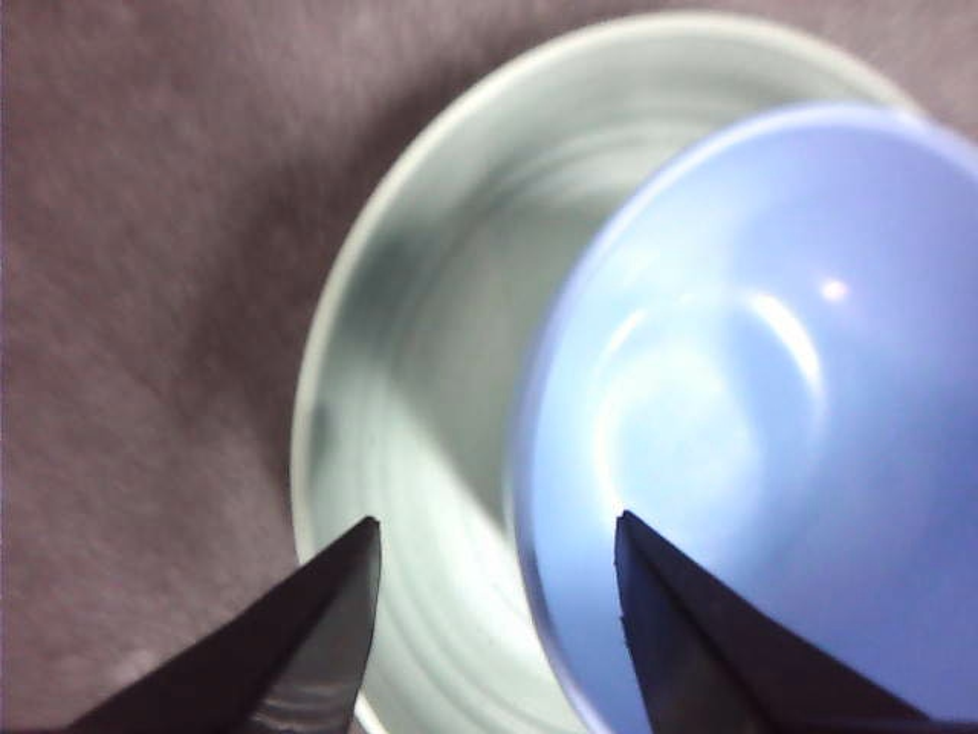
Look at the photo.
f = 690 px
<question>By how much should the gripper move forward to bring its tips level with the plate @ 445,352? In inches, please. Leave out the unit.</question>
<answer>2.1</answer>
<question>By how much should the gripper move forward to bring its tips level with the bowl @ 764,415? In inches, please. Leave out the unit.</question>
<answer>2.5</answer>
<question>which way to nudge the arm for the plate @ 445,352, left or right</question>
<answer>left</answer>
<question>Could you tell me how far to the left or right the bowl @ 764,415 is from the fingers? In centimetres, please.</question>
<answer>right 6.9</answer>
